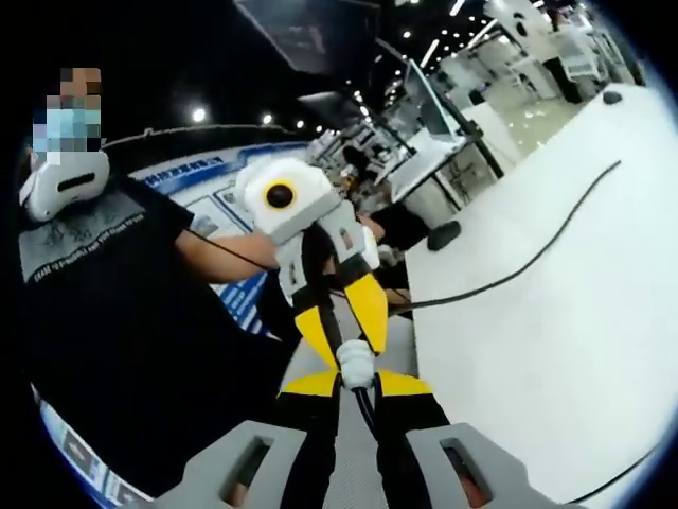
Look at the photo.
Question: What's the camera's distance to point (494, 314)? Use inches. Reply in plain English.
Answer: In camera coordinates, point (494, 314) has a depth of 10.8 inches.

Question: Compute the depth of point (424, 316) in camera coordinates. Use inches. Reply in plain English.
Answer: The estimated depth of point (424, 316) from the camera is 15.4 inches.

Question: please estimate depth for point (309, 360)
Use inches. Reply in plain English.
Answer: The depth of point (309, 360) is 12.0 inches.

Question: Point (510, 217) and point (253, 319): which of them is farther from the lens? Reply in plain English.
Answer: Between point (510, 217) and point (253, 319), the one lying at greater depth is point (253, 319).

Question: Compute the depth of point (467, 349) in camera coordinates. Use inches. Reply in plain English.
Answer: The distance between the lens and point (467, 349) is 10.6 inches.

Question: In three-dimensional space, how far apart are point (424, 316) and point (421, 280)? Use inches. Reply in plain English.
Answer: Straight-line distance, point (424, 316) to point (421, 280): 4.3 inches.

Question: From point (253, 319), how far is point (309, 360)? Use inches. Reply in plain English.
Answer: Taking depth into account, point (253, 319) and point (309, 360) are 57.3 inches apart.

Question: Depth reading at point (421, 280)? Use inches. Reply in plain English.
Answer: Point (421, 280) has a depth from the camera of 18.9 inches.

